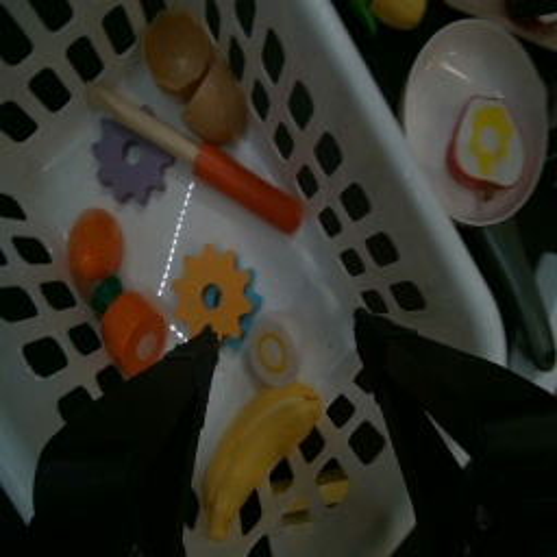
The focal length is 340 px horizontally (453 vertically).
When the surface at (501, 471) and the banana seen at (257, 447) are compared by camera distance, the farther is the banana seen at (257, 447).
